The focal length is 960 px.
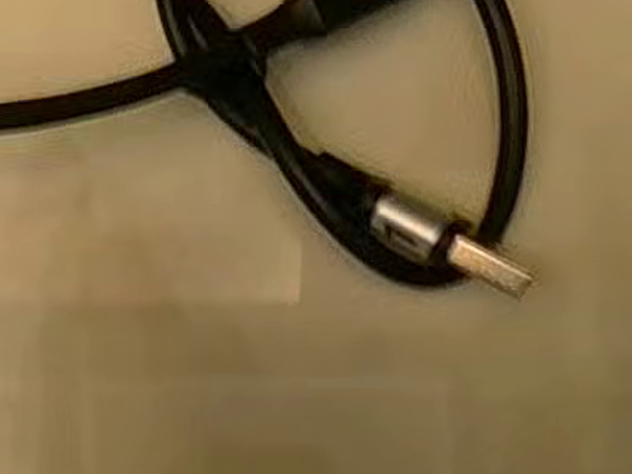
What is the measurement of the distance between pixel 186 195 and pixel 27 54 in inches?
1.52

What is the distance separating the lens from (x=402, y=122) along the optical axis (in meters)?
0.170

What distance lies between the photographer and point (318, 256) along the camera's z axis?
163mm

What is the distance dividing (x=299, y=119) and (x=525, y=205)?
0.137 ft

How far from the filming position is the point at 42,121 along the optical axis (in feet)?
0.514

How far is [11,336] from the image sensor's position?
15.5 cm

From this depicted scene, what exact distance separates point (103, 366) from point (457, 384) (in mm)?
58

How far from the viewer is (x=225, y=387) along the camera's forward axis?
0.512ft

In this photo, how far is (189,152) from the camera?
16.6 cm

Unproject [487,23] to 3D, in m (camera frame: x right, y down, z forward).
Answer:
(0.029, -0.037, 0.169)

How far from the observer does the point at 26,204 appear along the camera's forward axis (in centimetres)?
16.1

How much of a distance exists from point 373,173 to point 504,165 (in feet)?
0.072

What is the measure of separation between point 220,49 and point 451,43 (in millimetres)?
42

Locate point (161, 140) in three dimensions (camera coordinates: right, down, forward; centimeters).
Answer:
(-2.7, -1.7, 16.6)

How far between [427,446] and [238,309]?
0.125 feet

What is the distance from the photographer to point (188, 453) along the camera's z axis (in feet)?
0.501

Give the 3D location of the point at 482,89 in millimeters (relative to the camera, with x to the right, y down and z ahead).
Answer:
(29, -26, 173)

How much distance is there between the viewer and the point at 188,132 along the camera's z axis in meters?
0.167
